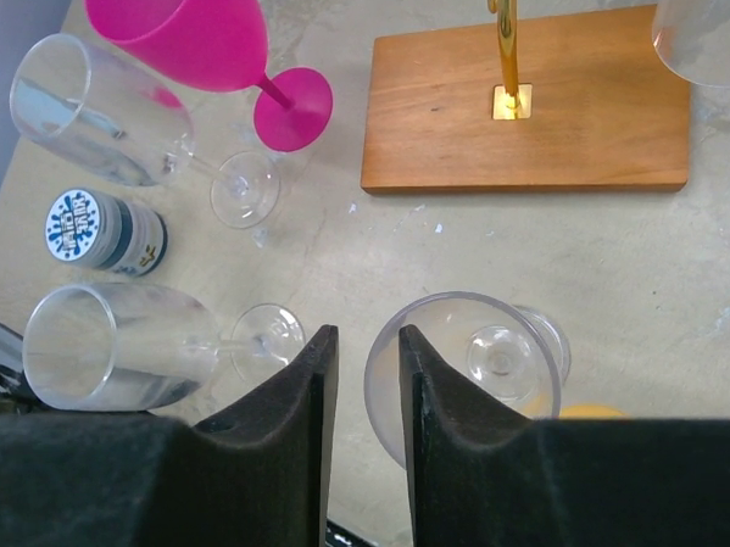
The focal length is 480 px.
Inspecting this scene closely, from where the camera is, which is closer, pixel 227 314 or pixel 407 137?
pixel 407 137

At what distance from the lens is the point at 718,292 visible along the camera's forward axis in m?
0.287

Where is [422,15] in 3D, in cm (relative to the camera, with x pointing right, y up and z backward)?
(4.6, 20.5, -38.3)

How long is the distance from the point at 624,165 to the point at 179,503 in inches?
12.83

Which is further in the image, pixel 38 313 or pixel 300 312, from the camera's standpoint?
pixel 300 312

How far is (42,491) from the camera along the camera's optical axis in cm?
3.2

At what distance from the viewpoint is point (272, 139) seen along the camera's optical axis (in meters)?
0.411

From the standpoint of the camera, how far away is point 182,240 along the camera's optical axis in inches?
17.01

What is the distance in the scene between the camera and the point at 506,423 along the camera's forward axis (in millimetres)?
75

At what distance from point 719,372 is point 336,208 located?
0.280 m

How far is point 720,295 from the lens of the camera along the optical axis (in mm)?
286

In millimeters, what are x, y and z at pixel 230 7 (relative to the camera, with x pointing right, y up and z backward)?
(-75, 149, -270)

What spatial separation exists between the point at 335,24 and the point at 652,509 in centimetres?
44.3

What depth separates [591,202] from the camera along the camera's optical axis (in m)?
0.319

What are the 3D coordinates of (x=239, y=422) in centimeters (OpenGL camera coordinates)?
(-2.0, -2.4, -7.6)

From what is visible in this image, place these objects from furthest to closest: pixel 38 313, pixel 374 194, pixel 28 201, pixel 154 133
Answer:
pixel 28 201
pixel 374 194
pixel 154 133
pixel 38 313

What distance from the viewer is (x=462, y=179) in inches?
13.07

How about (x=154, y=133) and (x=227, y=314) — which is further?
(x=227, y=314)

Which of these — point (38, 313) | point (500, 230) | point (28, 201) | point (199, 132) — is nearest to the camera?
point (38, 313)

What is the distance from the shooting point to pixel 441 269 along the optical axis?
348mm

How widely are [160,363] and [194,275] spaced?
19.3 cm

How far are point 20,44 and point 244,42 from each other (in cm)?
40.7

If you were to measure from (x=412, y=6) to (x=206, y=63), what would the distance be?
0.189 metres
